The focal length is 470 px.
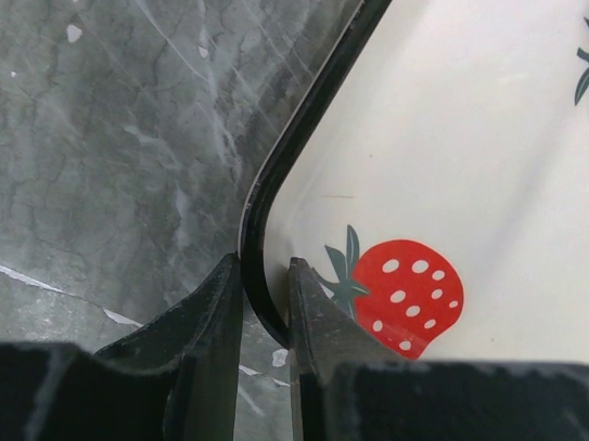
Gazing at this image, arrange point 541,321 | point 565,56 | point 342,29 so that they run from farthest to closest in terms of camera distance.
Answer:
point 541,321, point 565,56, point 342,29

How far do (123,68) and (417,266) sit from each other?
118mm

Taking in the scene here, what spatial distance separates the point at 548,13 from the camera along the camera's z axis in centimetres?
16.6

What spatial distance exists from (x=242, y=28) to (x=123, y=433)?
122 mm

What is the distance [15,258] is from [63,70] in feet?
0.182

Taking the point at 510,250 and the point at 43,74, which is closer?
the point at 43,74

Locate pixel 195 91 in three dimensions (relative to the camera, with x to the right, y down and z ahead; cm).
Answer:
(-3.0, -3.9, 13.9)

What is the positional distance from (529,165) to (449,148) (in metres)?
0.037

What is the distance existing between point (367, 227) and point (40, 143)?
105 millimetres

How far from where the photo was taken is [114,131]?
13.4 cm

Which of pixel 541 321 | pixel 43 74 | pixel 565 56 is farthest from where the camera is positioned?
pixel 541 321

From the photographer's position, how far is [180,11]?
133 millimetres

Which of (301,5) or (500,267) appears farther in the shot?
(500,267)

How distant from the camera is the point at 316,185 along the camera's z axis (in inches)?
6.08

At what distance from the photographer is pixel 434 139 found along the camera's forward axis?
163 mm

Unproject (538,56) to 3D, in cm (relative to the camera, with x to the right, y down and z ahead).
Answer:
(8.8, -5.9, 16.9)

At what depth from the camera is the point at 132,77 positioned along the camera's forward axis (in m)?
0.133

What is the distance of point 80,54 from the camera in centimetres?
12.7

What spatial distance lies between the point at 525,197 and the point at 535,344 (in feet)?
0.213

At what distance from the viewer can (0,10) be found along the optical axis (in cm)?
11.9

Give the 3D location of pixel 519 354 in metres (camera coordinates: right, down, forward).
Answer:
(0.094, 0.056, 0.197)

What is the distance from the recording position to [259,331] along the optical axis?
16.3cm

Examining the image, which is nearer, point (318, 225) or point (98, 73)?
point (98, 73)
